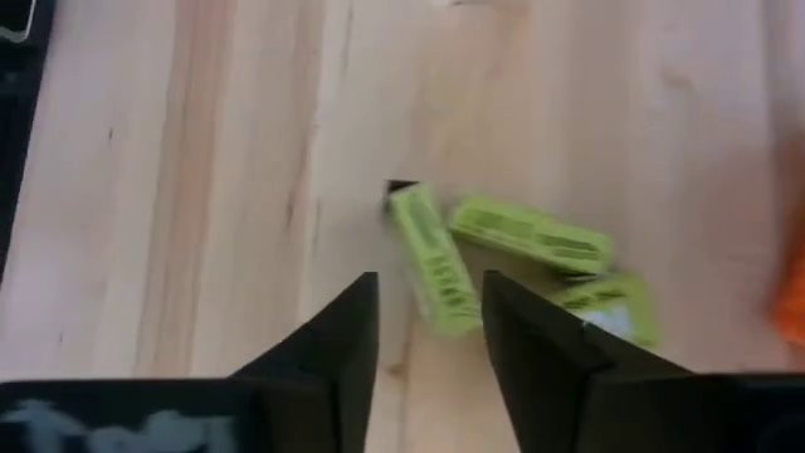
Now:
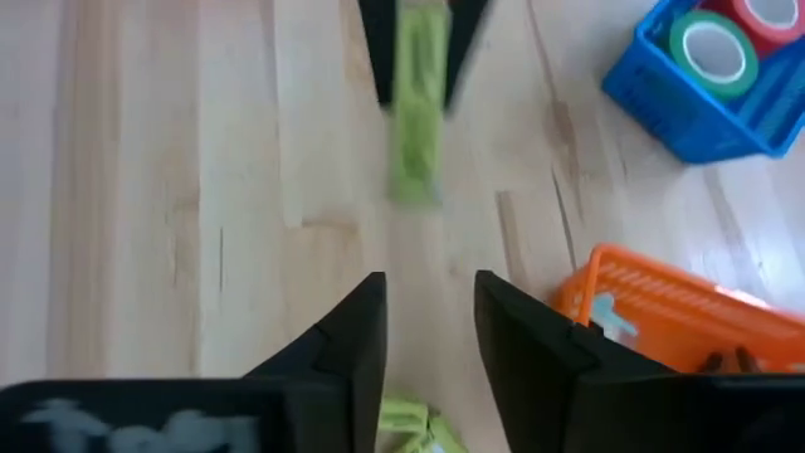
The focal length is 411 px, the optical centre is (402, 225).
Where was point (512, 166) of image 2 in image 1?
out of view
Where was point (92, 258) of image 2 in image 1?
[212, 33]
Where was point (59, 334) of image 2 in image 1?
[175, 109]
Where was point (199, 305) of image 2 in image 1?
[317, 92]
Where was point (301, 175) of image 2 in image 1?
out of view
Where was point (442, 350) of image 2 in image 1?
[638, 187]
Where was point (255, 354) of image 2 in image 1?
[377, 157]
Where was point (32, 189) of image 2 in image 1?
out of view
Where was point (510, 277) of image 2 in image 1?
[771, 94]
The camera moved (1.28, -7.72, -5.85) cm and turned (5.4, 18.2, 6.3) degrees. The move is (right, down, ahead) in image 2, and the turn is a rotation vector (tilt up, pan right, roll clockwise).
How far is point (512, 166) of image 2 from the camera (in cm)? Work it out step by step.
In image 1: out of view, so can't triangulate
Depth ~ 27.1 cm
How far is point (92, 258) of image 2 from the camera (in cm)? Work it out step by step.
In image 1: (212, 33)
Lens distortion: small
Without the rotation = (212, 33) rotated by (-5.4, -18.2, -6.3) degrees = (8, 72)
Shift in y = 72 - 258 = -186 px
Pixels from centre = 72 - 225 = -153 px
Depth = (focal length * move down - pixels from centre * move ahead) / shift = (411 * (-7.72) - (-153) * (-5.85)) / (-186) = (-3172.92 - 895.05) / (-186) = -4067.97 / (-186) = 21.9 cm
